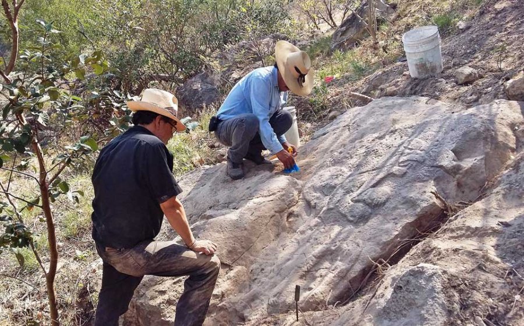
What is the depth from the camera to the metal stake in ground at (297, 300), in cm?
283.7
